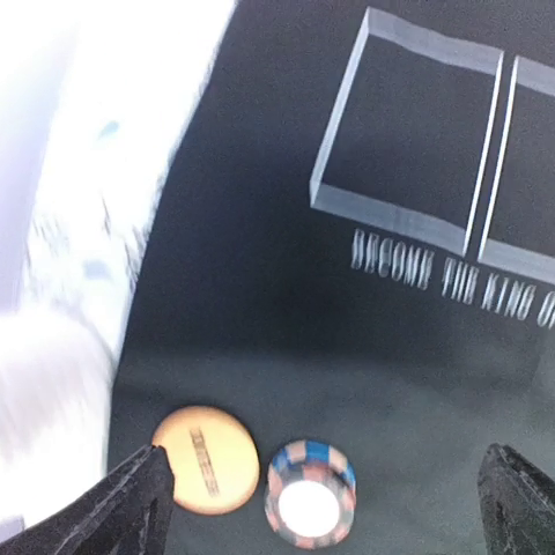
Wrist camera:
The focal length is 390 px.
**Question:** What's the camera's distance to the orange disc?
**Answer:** 0.163 m

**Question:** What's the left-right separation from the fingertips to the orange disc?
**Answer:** left: 0.053 m

